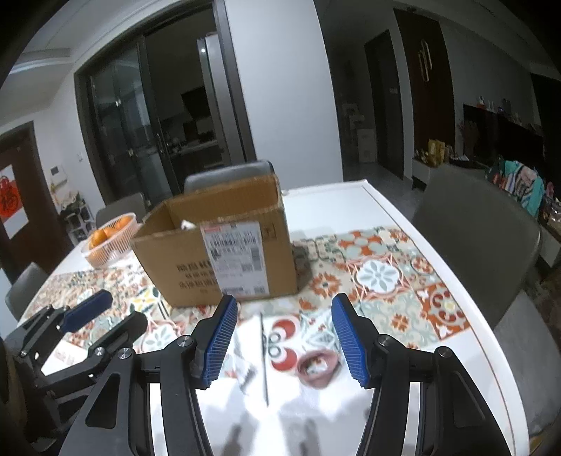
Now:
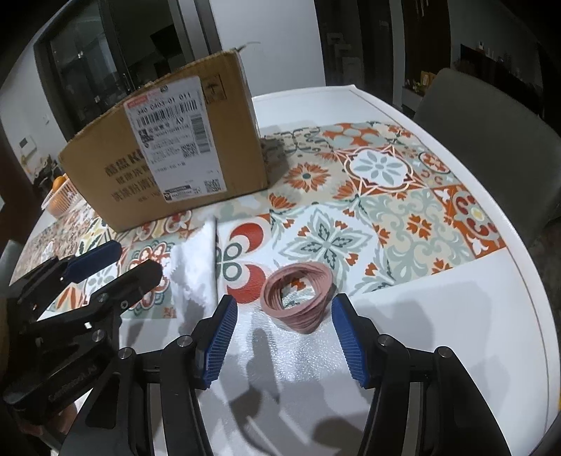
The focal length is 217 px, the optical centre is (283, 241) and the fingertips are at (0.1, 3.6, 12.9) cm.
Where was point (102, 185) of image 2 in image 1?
[172, 275]
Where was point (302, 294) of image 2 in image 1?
[319, 366]
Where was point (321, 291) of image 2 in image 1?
[331, 365]
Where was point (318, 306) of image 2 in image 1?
[329, 374]
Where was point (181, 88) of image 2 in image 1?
[245, 228]
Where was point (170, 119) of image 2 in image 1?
[236, 246]
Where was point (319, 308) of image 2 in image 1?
[330, 375]
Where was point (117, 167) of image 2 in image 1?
[188, 267]
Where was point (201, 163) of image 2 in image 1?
[253, 276]
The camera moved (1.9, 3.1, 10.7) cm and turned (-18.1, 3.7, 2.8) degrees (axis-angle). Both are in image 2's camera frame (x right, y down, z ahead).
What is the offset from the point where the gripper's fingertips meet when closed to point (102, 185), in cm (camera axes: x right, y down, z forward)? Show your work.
In image 1: (172, 275)
Lens distortion: too large to triangulate
Depth ≈ 17.4 cm
Right of the camera ≈ -20.4 cm
Down from the camera ≈ -6.4 cm
Offset = (right, down, depth) − fingertips = (-20.4, -6.4, 17.4) − (0.1, 3.6, 12.9) = (-20.5, -10.0, 4.5) cm
Would closing now pinch that exact spot? no
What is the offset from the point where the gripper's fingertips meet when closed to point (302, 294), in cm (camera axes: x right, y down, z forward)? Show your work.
In image 1: (319, 366)
Lens distortion: too large to triangulate
Depth ≈ 15.4 cm
Right of the camera = (x − centre x) × depth ÷ focal length = (302 − 283) × 15.4 ÷ 217 = 1.3 cm
Down from the camera = (y − centre y) × depth ÷ focal length = (294 − 241) × 15.4 ÷ 217 = 3.8 cm
Offset = (right, down, depth) − fingertips = (1.3, 3.8, 15.4) − (0.1, 3.6, 12.9) = (1.2, 0.2, 2.5) cm
Would closing now pinch that exact spot? no
